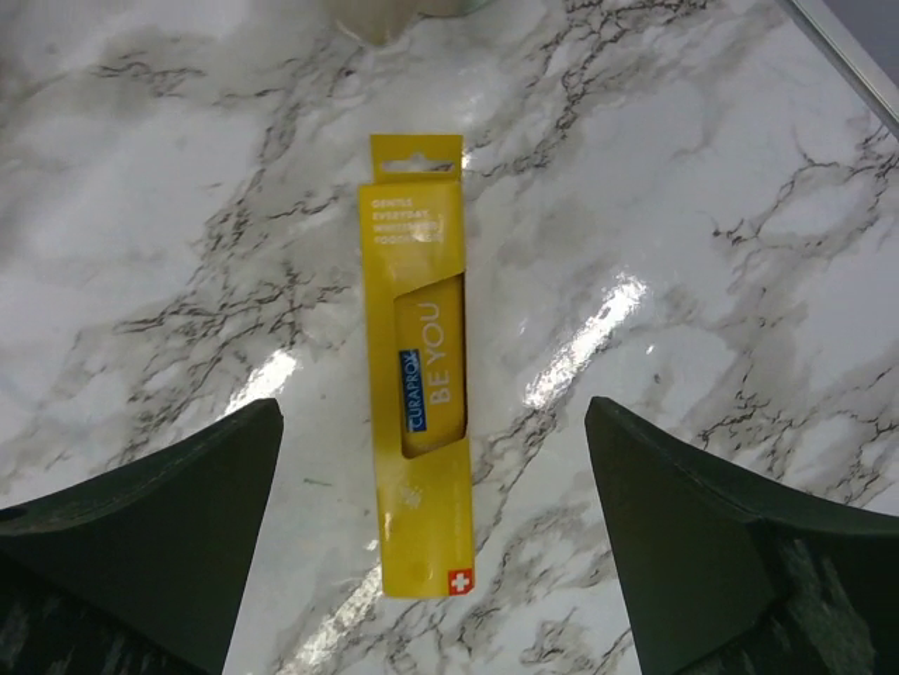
Prompt: Distance of the yellow carton from the lens, in metres? Leave out the unit.
Response: 0.202

